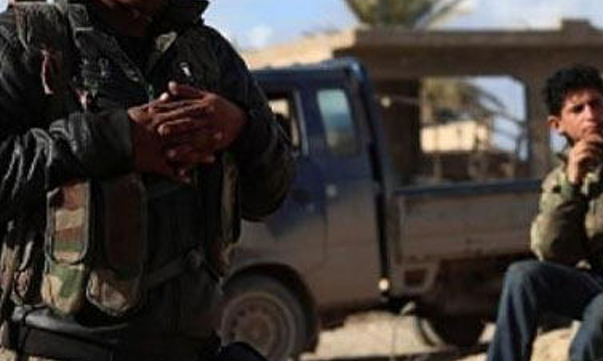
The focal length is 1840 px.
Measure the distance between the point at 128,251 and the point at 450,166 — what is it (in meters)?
13.6

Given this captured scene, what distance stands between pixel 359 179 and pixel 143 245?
7.97 m

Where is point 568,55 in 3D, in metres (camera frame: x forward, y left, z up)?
(18.66, -2.73, 1.28)

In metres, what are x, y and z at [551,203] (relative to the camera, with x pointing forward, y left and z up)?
(6.69, -0.91, -0.09)

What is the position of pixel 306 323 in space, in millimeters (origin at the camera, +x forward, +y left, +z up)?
(11287, -30, -876)

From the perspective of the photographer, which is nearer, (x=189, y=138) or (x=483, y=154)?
(x=189, y=138)

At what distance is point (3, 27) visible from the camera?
3529 mm

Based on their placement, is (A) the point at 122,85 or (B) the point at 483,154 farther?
(B) the point at 483,154

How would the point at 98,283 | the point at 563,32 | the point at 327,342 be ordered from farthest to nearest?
the point at 563,32, the point at 327,342, the point at 98,283

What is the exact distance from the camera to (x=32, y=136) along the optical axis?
3414 mm

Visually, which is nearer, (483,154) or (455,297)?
(455,297)

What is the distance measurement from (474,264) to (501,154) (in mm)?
4450

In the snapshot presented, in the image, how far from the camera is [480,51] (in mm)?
18388

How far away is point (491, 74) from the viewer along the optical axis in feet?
60.7

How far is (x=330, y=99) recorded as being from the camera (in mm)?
11311

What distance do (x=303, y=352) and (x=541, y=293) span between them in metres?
4.84

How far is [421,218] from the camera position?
38.1 feet

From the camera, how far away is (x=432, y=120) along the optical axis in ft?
62.4

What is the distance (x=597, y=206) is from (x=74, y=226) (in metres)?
3.60

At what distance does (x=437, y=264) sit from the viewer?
11752 millimetres

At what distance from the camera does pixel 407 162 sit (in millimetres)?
17034

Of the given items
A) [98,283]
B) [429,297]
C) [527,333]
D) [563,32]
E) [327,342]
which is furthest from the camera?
[563,32]

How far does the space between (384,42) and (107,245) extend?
1437 centimetres
